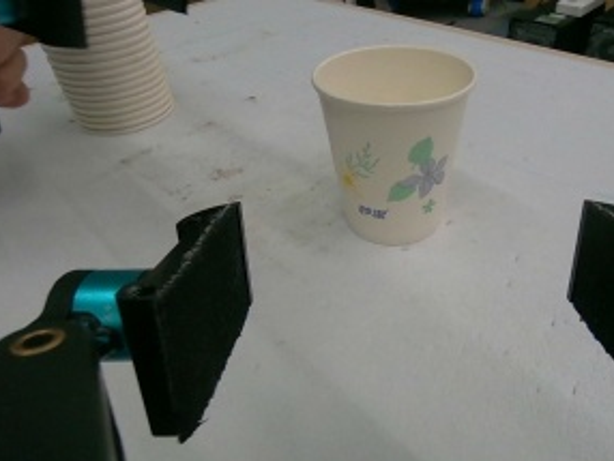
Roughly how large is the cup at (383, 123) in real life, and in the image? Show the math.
Actual size: about 9.7 cm
Edges: (359, 234), (401, 46)
Apparent size = sqrt((401 - 359)^2 + (234 - 46)^2) = 193 px
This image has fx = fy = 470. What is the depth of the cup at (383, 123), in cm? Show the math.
Distance from the camera = focal length * actual size / apparent size = 470 * 9.7 / 193 = 23.6 cm
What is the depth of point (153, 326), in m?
0.070
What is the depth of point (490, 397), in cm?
17.6
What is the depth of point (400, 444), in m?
0.164
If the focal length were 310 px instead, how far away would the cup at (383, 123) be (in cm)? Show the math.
Distance from the camera = focal length * actual size / apparent size = 310 * 9.7 / 193 = 15.6 cm
